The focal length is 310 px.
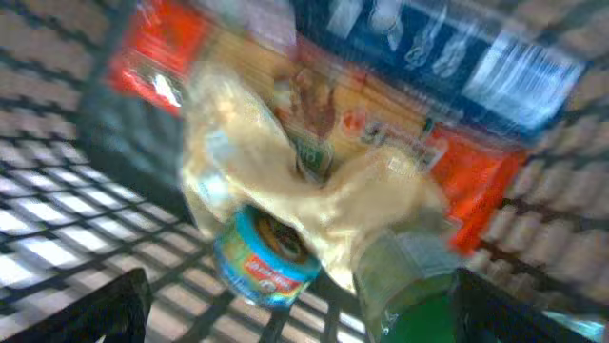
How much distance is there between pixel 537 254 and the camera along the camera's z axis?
0.17m

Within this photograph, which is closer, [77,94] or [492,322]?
[492,322]

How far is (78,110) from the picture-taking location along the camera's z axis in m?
0.28

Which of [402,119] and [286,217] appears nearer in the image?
[286,217]

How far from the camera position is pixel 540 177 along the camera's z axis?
0.637ft

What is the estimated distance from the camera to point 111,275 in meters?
0.17

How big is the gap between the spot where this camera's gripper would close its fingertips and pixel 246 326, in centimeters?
11.2

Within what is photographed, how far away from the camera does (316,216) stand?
0.21 m

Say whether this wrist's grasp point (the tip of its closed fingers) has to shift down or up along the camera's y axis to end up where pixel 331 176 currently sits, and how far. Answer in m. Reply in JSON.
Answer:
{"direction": "up", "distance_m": 0.030}

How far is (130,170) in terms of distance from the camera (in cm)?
28.5

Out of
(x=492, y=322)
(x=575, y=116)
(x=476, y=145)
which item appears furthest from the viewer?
(x=476, y=145)

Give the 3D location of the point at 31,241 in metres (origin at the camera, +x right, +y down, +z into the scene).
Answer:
(-0.147, 0.039, 0.167)

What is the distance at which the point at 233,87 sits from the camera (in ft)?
0.78

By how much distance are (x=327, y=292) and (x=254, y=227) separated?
91 mm

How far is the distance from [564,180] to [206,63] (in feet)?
0.88

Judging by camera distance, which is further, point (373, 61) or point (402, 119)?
point (402, 119)

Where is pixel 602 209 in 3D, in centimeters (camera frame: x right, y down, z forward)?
(14.4, 1.9, 14.7)

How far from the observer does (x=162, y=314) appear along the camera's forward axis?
0.538 ft

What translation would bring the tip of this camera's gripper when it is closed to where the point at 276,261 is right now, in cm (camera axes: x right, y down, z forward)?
(-1.6, 2.3, 10.2)

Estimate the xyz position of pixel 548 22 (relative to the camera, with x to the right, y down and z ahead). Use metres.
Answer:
(0.145, -0.087, 0.179)

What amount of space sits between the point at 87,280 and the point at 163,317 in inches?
1.74

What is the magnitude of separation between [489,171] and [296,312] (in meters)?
0.17

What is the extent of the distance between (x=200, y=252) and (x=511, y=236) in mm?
210

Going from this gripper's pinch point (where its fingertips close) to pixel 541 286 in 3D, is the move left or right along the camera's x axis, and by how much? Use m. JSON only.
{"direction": "right", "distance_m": 0.124}

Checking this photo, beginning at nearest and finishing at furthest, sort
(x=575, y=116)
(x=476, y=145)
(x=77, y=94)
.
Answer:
(x=575, y=116) < (x=476, y=145) < (x=77, y=94)

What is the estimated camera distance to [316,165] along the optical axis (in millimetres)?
250

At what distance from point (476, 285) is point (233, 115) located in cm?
19.7
